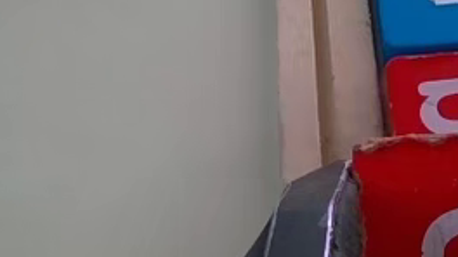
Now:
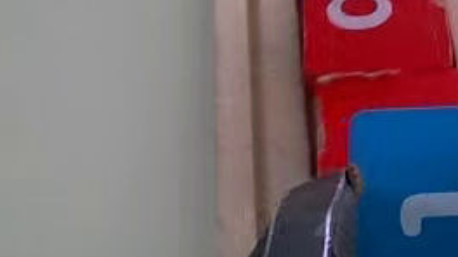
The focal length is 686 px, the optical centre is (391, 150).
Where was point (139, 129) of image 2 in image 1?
[196, 251]
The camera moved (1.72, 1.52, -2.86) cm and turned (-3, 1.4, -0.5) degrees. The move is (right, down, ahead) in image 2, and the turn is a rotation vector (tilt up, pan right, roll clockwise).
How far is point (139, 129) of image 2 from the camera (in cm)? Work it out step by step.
In image 1: (196, 251)
Lens distortion: small
Without the rotation = (196, 251) rotated by (3, -1.4, 0.5) degrees = (178, 213)
Disparity in y = 213 - 129 = 84 px
Pixels from centre = 213 - 150 = 63 px
Depth = (focal length * move down - pixels from centre * move ahead) / disparity = (686 * 1.52 - 63 * (-2.86)) / 84 = (1042.72 - (-180.18)) / 84 = 1222.9 / 84 = 14.6 cm
